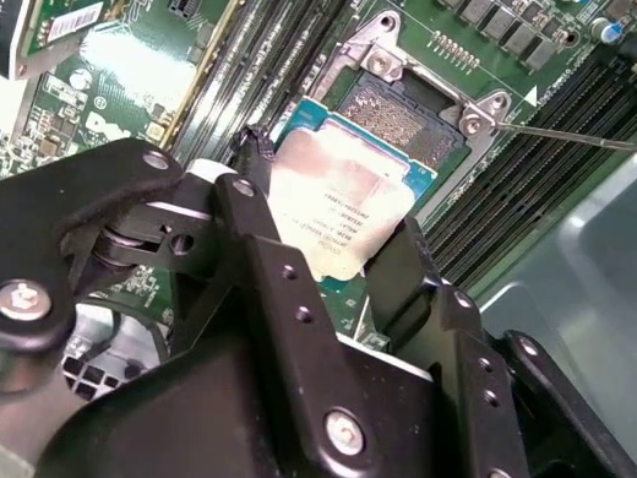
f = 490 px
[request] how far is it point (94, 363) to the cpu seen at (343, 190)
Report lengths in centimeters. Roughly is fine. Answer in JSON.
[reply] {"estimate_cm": 23}
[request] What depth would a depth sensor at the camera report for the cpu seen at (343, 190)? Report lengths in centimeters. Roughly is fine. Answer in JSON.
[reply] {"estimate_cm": 14}
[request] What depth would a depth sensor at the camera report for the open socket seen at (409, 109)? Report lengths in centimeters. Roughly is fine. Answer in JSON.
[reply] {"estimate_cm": 20}
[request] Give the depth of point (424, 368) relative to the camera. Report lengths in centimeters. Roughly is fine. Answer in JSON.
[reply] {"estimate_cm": 11}
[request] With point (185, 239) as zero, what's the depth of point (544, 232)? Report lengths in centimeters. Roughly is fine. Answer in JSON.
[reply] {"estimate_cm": 12}
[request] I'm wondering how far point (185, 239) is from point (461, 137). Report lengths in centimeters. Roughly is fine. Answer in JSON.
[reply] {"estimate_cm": 14}
